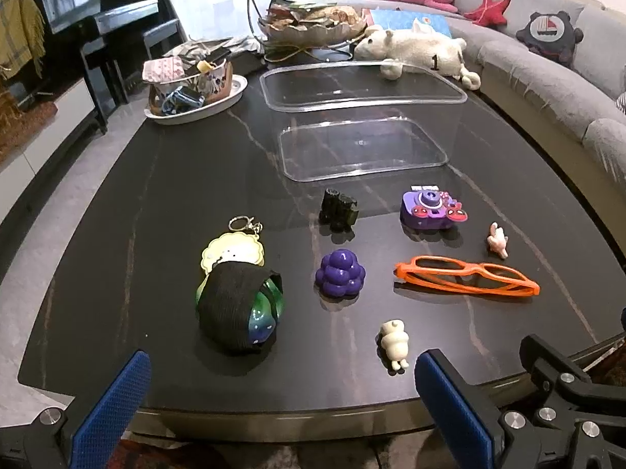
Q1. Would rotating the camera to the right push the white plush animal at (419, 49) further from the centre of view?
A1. no

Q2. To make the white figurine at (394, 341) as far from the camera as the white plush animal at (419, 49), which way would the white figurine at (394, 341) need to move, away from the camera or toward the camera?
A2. away from the camera

